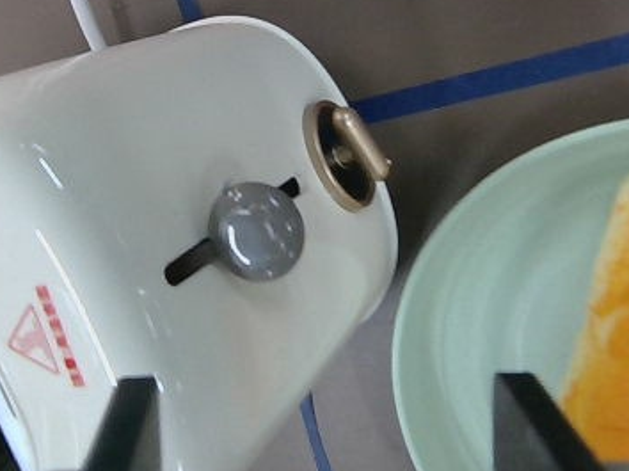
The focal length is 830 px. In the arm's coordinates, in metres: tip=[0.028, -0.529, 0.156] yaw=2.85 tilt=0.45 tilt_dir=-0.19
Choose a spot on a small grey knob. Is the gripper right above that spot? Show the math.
Small grey knob: at (256, 221)
Where the gripper would land: (473, 223)
Offset right in the picture: about -0.027 m
Offset up in the picture: about 0.027 m
Picture right, in the arm's axes = (cos(yaw), sin(yaw)) = (cos(2.85), sin(2.85)) = (-0.958, 0.287)
Picture up, in the arm's axes = (-sin(yaw), cos(yaw)) = (-0.287, -0.958)
Move = offset right * picture right + offset up * picture up = -0.027 * (-0.958, 0.287) + 0.027 * (-0.287, -0.958) = (0.018, -0.034) m
Goal = tip + move = (0.028, -0.529) + (0.018, -0.034) = (0.046, -0.563) m
Length of the move = sqrt(0.018^2 + (-0.034)^2) = 0.038 m
Lined up (within 0.02 m)? 0.038 >= 0.02, so no
